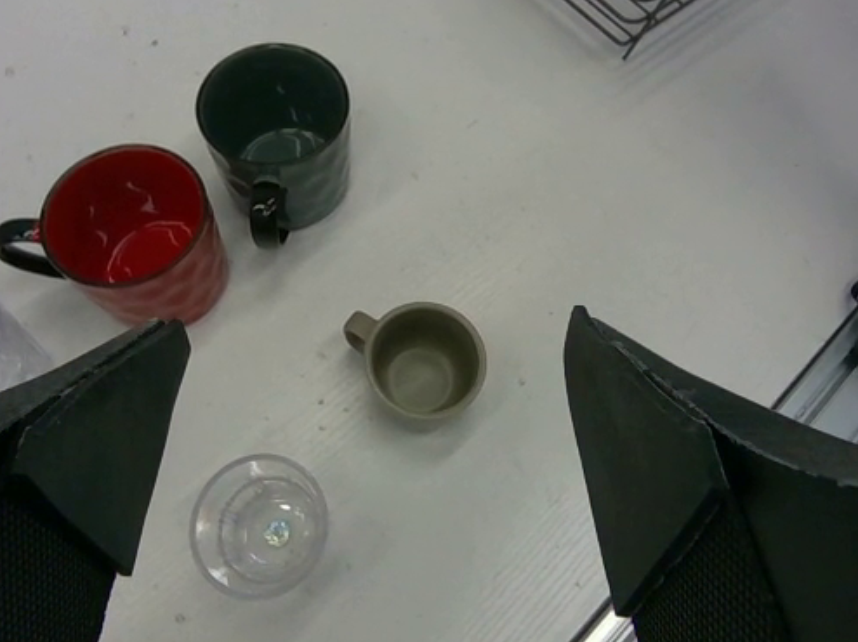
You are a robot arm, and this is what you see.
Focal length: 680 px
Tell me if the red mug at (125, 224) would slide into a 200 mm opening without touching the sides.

yes

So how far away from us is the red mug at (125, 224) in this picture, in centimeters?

42.3 cm

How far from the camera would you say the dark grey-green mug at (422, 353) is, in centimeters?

41.6 cm

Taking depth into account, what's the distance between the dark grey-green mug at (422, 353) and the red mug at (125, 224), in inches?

8.0 in

